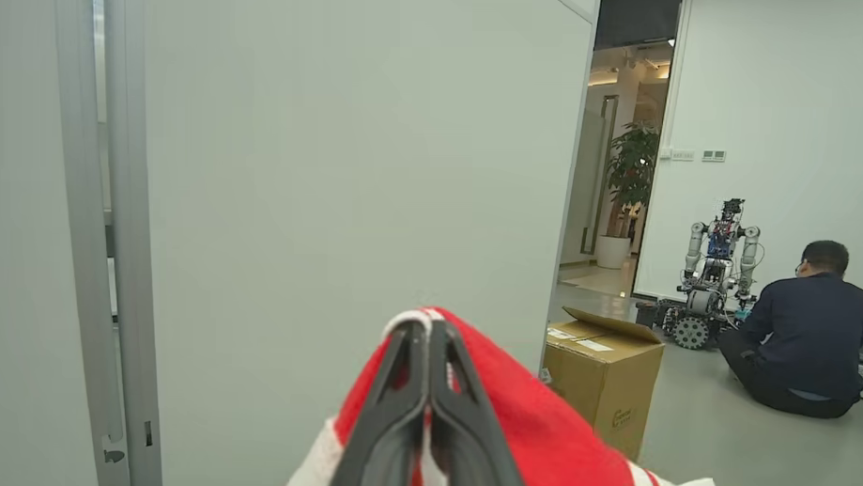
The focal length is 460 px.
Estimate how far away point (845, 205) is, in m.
2.20
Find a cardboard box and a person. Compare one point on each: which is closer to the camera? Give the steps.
Cardboard box: at (605, 377), depth ≈ 104.3 cm
Person: at (807, 336), depth ≈ 161.7 cm
Comparison: 104.3 < 161.7
Closer: cardboard box
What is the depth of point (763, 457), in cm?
136.0
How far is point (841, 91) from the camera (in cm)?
215.0
